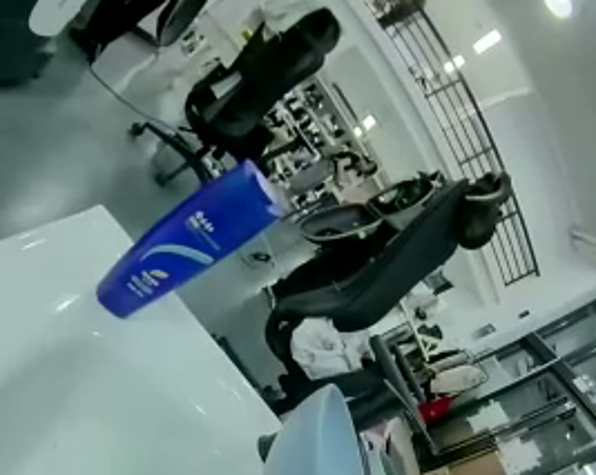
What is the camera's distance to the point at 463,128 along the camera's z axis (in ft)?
18.319

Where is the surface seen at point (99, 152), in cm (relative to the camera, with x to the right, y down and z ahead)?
(-83.3, -41.5, 139.2)

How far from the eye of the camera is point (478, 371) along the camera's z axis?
451.0cm

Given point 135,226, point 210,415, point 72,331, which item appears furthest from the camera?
point 135,226

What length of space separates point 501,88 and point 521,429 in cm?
524.2

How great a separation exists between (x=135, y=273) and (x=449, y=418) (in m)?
5.430

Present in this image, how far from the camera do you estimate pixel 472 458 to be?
3569 mm

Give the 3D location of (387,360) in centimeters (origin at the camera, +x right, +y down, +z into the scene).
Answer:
(19.9, 25.5, 69.0)

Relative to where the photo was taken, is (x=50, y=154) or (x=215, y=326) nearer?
(x=50, y=154)

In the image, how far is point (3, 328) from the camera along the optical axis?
0.593 ft

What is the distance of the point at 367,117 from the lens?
5610 mm

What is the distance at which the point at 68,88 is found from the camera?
4.733 ft

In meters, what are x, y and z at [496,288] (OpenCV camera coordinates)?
(3.595, 0.720, 5.753)

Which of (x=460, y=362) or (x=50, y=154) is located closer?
(x=50, y=154)

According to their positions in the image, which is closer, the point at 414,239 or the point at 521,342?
the point at 414,239

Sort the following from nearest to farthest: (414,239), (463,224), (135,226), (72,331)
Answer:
(72,331) → (414,239) → (463,224) → (135,226)

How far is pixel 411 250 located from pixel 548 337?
5707 millimetres

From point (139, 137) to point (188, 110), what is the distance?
0.308 meters

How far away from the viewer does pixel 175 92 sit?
103.61 inches

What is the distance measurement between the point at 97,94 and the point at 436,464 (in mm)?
5158

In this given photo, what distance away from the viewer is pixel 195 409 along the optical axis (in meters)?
0.302

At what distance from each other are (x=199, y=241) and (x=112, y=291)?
0.095 meters

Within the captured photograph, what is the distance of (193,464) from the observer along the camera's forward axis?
0.256m
